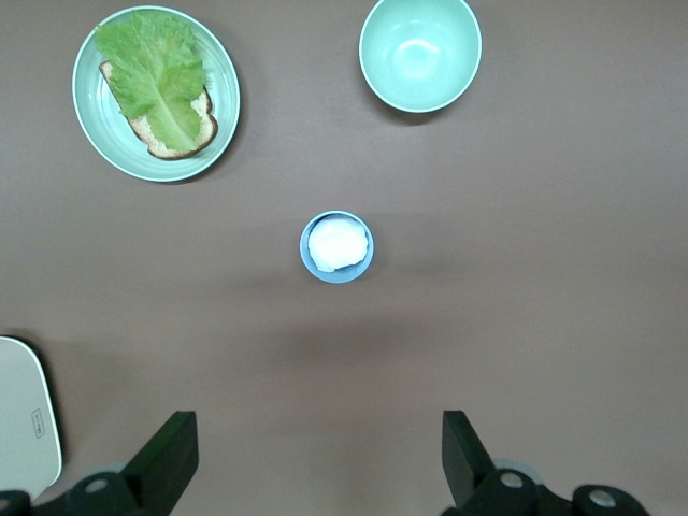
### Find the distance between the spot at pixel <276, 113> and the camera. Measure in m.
Roughly 0.520 m.

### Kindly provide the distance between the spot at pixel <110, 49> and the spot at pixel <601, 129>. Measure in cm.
About 60.1 cm, straight-line.

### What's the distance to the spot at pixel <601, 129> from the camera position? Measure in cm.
52.3 cm, roughly.

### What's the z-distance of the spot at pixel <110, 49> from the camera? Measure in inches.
18.7 in, roughly.

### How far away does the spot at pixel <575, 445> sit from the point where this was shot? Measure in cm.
It's roughly 60.5 cm from the lens.

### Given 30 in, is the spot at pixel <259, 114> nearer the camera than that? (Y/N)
Y

